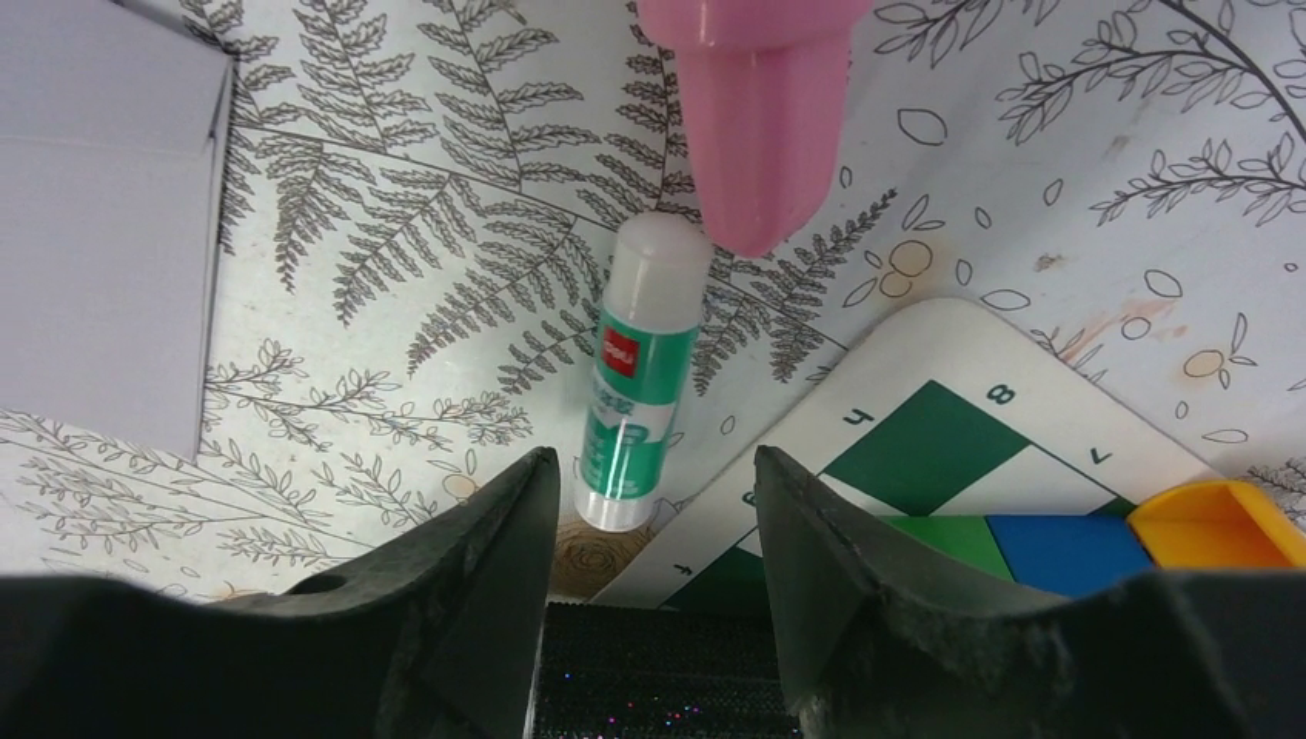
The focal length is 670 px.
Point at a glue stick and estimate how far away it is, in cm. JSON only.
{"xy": [650, 316], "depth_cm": 12.7}
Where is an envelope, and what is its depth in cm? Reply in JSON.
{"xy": [116, 88], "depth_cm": 11.3}
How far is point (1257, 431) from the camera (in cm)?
16.4
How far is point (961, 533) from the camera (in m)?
0.178
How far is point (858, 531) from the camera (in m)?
0.092
